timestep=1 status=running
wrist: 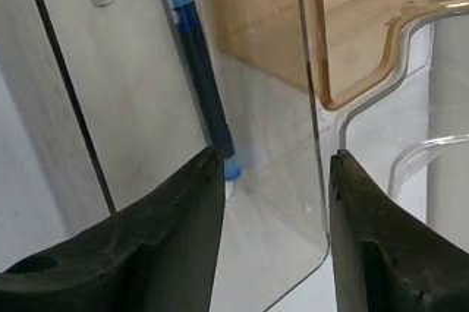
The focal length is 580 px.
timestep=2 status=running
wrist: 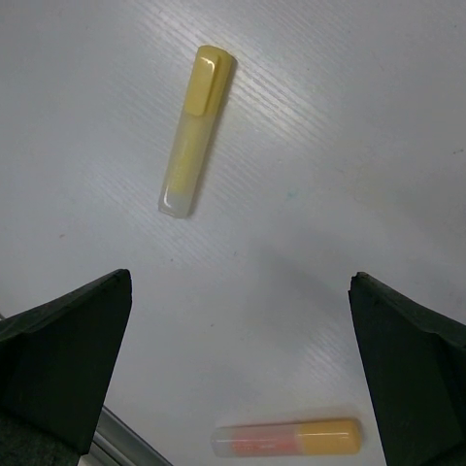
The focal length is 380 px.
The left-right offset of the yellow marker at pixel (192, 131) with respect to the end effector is 3.7 cm to the left.
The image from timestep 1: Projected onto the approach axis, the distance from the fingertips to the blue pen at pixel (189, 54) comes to 7.0 cm.
